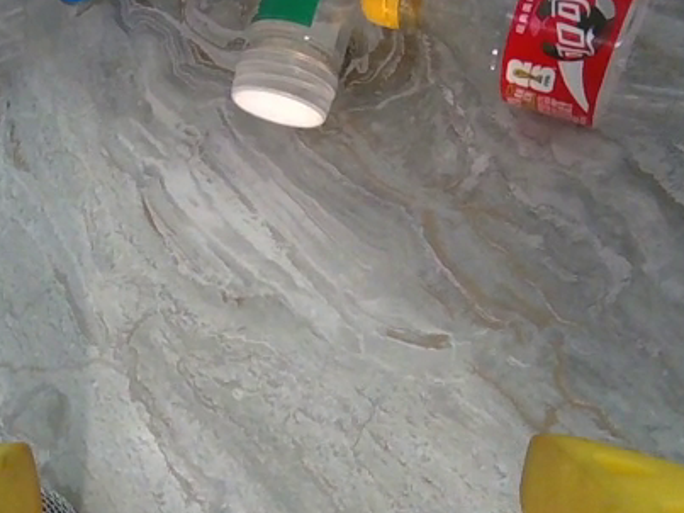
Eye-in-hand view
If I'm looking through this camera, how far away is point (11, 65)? 350 millimetres
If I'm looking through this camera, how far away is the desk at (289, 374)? 272 millimetres
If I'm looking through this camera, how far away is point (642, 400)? 234 millimetres
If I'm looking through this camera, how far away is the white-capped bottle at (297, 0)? 245 millimetres
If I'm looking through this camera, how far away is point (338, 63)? 258 millimetres
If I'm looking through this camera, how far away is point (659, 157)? 244 millimetres
